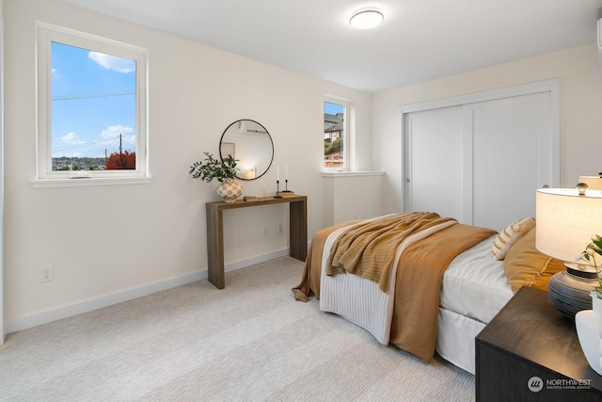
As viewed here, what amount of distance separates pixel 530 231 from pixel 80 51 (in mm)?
3552

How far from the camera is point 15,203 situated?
2137 millimetres

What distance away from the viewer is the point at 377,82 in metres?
4.36

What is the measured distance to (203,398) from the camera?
152cm

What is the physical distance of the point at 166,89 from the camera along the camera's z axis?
111 inches

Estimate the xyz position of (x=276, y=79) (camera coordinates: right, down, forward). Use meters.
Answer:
(-0.30, -1.48, 3.68)

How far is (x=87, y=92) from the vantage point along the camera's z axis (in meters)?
2.50

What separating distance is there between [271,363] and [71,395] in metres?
1.02

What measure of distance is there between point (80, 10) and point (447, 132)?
428 cm

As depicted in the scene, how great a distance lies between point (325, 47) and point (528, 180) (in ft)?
9.29

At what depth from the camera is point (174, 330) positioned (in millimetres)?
2154

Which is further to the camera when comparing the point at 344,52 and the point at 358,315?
the point at 344,52

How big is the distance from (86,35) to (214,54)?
3.64 ft

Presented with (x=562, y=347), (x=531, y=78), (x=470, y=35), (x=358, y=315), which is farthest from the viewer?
(x=531, y=78)

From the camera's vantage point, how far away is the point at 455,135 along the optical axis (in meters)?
4.19

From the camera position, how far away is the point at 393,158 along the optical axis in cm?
483

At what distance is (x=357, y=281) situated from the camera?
7.05 feet

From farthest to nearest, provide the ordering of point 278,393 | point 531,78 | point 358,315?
point 531,78
point 358,315
point 278,393

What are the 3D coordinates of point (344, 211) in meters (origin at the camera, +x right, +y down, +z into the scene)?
(0.63, 0.15, 4.34)

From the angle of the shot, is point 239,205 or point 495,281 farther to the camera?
point 239,205

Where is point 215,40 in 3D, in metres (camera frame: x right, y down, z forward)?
(-0.83, -1.56, 2.95)

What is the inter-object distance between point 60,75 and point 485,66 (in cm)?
442

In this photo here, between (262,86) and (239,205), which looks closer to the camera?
(239,205)
